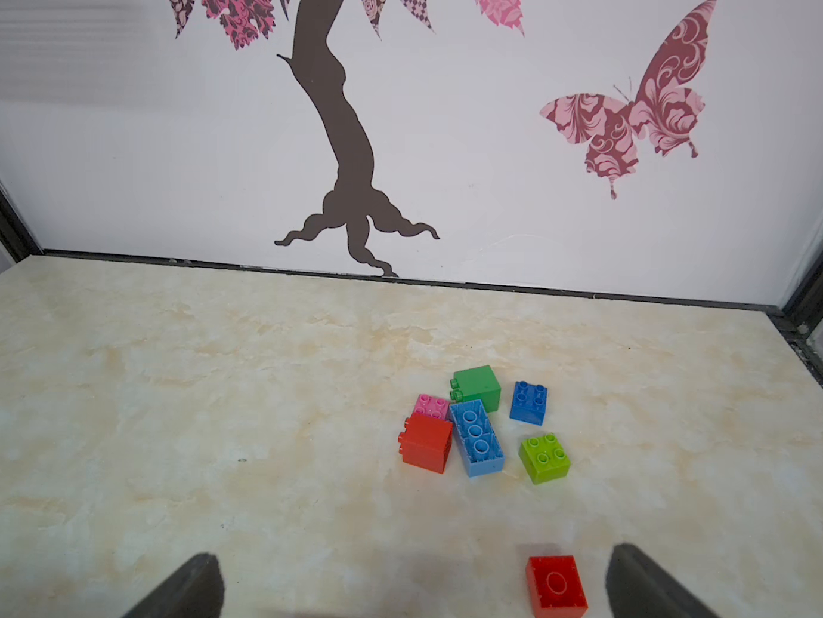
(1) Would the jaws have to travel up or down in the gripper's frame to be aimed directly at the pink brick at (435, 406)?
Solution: down
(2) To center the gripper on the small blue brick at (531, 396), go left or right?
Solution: right
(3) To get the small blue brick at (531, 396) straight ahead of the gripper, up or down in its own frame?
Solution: down
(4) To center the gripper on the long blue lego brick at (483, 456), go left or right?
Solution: right
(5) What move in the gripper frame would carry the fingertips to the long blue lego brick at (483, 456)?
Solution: right 0.058 m, down 0.153 m, forward 0.214 m
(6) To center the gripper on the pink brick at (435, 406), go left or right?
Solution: right
